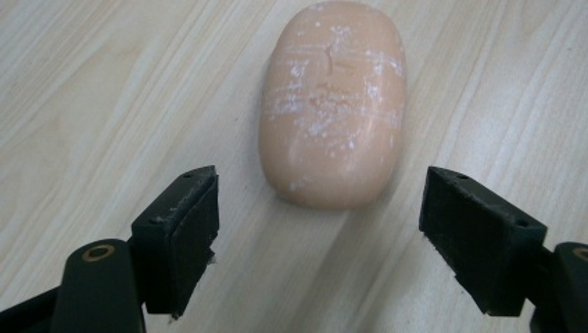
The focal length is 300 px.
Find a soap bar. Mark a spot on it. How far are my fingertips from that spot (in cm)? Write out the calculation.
Where the fingertips would meet: at (319, 186), depth ≈ 11.4 cm
Soap bar: at (336, 86), depth ≈ 11.3 cm
Forward = object depth - fingertip depth = 11.3 - 11.4 = -0.1 cm
Right of the fingertips ≈ 0.6 cm
Down from the fingertips ≈ -3.8 cm
Total distance = sqrt(forward^2 + right^2 + down^2) = sqrt((-0.1)^2 + 0.6^2 + (-3.8)^2) = 3.8 cm
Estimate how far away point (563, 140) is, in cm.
13.1
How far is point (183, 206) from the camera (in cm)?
7.3
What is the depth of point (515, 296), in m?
0.068
